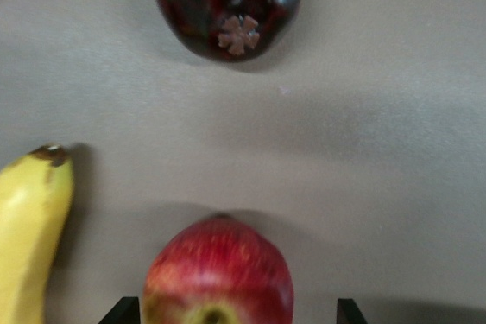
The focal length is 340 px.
Q1. Poking the apple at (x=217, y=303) so it drifts away from the banana: left or right side, as the camera sees it?
A. right B. left
A1. B

Q2. To line the banana up horizontally with the apple in the image, which way should it not slide, right or left?
A. right B. left
A2. B

Q3. In OpenGL-style texture coordinates with v = 0 at the bottom of the image, which has the greater v, the apple or the banana?
A. the apple B. the banana
A3. B

